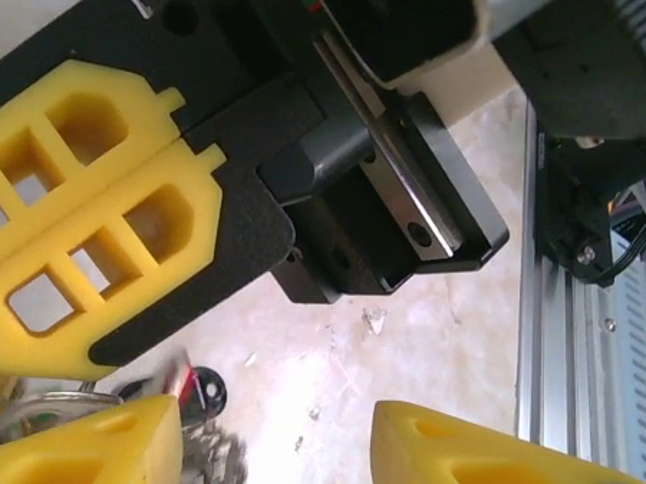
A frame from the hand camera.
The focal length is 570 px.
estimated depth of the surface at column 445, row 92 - 102 millimetres.
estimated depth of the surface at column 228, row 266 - 92 millimetres.
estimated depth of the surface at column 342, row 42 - 98 millimetres.
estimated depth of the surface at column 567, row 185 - 448 millimetres.
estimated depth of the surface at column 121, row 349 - 90 millimetres.
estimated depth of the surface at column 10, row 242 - 85 millimetres.
